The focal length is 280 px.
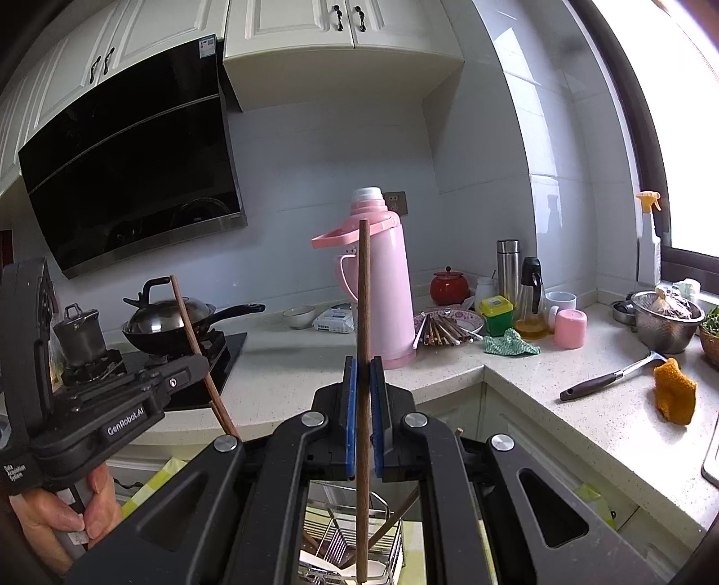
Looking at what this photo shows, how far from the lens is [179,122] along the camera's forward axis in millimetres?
541

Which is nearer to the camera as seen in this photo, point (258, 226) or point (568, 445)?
point (568, 445)

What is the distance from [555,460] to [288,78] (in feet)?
3.883

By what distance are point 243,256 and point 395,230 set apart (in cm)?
64.5

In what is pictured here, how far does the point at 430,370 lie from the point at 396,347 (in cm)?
8.5

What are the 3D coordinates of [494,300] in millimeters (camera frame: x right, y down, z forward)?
(336, 9, 643)

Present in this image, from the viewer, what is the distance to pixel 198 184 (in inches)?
27.33

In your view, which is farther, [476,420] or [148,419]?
[476,420]

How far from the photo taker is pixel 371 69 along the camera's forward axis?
667 mm

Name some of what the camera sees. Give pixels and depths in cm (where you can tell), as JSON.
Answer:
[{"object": "pink cup", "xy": [571, 328], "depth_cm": 48.0}, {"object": "pink thermos", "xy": [382, 279], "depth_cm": 53.5}, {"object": "orange cloth", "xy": [674, 391]}, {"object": "spatula", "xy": [606, 383]}, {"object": "metal colander", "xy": [667, 319]}]

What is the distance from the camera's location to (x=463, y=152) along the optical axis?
79.7 cm

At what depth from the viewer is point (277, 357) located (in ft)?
2.320

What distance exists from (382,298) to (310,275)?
20.72 inches

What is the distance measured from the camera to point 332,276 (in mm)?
1029

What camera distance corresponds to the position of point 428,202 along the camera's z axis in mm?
1050

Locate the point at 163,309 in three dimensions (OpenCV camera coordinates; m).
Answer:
(-0.531, 0.034, 0.606)

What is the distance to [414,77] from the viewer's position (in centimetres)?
73.7
